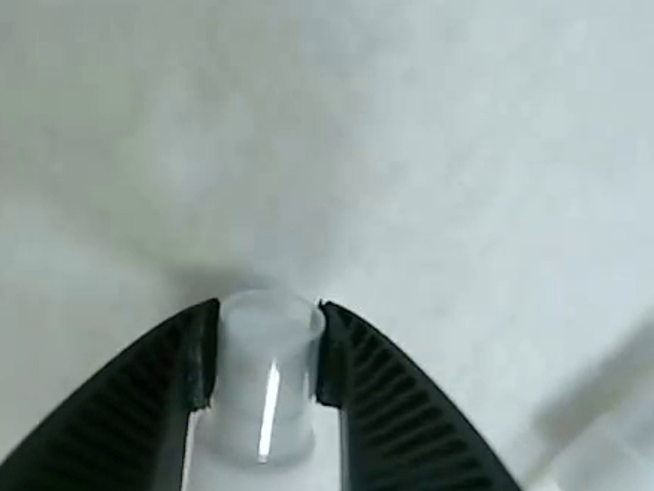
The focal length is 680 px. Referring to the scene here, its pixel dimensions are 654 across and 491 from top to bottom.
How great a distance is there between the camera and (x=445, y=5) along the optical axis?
14.3 centimetres

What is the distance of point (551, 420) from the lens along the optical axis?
188 mm

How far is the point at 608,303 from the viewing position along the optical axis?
0.17 metres

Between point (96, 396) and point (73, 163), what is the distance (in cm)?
6.2

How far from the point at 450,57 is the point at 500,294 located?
0.06 metres

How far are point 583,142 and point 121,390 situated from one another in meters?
0.11

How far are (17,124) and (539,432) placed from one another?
153 millimetres

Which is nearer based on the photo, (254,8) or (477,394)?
(254,8)

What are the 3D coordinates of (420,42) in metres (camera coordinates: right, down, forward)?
(0.019, -0.043, 0.145)

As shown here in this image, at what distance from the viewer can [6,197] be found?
148mm

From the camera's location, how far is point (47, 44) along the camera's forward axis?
136 mm

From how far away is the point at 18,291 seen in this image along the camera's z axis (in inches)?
6.18

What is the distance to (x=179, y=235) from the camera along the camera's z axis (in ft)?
0.52

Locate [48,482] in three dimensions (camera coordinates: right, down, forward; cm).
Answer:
(-3.7, 3.2, 8.8)

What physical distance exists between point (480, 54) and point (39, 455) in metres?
0.11

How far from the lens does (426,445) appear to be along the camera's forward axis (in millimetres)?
99

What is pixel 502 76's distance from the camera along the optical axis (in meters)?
0.15

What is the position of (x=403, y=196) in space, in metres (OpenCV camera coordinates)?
(0.018, -0.011, 0.158)

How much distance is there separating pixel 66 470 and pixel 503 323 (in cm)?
11.7
